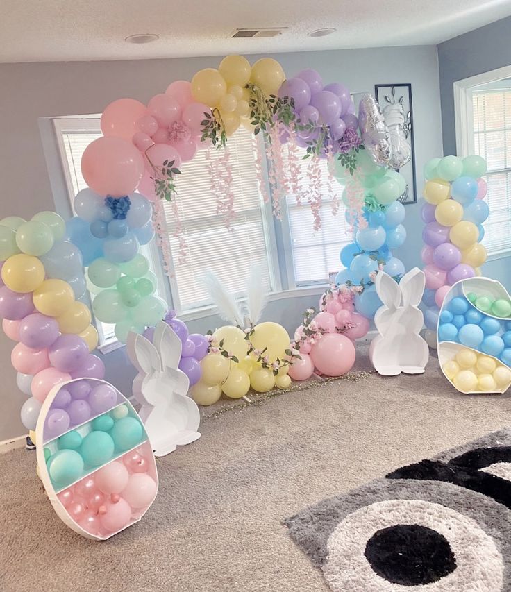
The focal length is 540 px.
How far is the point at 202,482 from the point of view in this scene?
9.02ft

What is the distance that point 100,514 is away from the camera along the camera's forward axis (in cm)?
237

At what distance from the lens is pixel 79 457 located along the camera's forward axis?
233cm

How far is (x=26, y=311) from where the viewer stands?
2555 millimetres

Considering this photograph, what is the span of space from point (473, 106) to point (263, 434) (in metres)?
3.27

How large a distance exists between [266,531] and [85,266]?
66.5 inches

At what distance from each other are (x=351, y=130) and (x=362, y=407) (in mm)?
1758

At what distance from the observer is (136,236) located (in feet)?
10.1

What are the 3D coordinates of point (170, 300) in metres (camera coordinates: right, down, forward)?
(-0.66, 0.04, 4.18)

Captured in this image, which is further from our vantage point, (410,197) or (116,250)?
(410,197)

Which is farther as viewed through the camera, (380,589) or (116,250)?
(116,250)

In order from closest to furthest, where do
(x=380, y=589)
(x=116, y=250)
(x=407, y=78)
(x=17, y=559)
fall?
1. (x=380, y=589)
2. (x=17, y=559)
3. (x=116, y=250)
4. (x=407, y=78)

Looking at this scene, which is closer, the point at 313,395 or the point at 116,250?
the point at 116,250

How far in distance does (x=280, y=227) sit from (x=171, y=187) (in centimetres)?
158

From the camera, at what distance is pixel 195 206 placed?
13.9ft

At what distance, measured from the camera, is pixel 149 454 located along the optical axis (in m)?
2.58

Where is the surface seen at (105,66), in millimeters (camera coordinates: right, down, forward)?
(-974, -1495, 3514)

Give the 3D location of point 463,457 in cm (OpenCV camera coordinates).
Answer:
(102, 79, 265)

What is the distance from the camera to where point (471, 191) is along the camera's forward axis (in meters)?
3.64

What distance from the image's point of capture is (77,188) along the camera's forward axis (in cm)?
363

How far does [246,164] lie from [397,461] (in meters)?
2.63

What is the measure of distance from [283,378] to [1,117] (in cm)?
243

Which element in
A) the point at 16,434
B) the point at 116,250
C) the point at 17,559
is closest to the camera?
the point at 17,559
